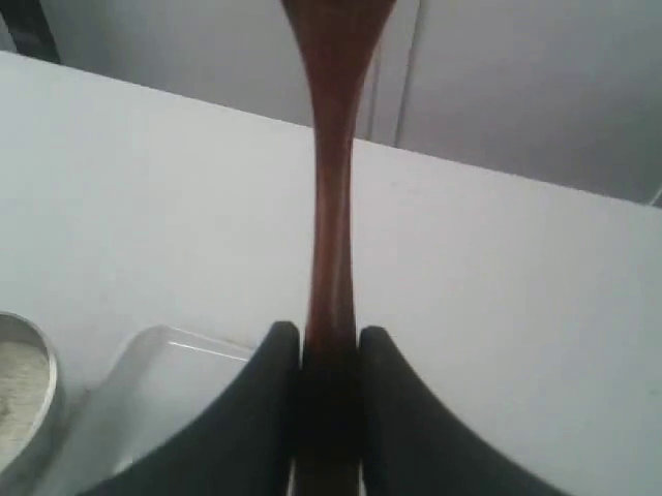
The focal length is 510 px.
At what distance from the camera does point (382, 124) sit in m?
1.049

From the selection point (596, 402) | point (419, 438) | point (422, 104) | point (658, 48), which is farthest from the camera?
point (422, 104)

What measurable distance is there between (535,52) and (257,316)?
2.181 ft

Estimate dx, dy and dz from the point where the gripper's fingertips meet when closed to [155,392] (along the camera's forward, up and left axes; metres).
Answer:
(0.311, -0.109, 0.145)

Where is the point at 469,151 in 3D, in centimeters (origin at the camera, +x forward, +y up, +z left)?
(102.5, 14.8, -27.9)

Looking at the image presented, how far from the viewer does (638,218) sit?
22.61 inches

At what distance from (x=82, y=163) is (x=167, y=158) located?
10.3 cm

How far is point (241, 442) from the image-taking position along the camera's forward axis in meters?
0.067

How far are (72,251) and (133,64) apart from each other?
76.1 centimetres

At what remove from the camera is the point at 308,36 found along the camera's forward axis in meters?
0.105

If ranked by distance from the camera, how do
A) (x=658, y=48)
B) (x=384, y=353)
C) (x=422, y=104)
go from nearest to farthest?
(x=384, y=353) < (x=658, y=48) < (x=422, y=104)

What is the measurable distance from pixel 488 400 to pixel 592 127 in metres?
0.667

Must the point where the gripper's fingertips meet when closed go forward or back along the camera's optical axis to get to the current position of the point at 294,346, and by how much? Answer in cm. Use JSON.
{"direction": "back", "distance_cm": 2.3}

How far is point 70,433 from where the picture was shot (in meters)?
0.397

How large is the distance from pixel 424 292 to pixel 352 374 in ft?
1.344

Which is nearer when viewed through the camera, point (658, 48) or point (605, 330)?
point (605, 330)

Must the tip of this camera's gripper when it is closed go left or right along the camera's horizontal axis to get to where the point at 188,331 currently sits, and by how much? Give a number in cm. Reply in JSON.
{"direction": "left", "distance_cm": 12.9}

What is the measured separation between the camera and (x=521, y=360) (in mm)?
454

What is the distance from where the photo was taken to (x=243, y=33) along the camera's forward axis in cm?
99.8

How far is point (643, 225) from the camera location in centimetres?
56.7

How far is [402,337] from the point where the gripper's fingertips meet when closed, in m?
0.362

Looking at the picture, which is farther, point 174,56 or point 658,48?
point 174,56

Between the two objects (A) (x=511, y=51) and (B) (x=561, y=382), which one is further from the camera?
(A) (x=511, y=51)

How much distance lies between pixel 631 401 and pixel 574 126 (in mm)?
617

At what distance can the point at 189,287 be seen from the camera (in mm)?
507

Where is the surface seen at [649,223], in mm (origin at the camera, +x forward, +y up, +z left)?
(568, 1, -352)

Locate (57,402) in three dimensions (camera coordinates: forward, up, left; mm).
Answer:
(390, -135, 206)
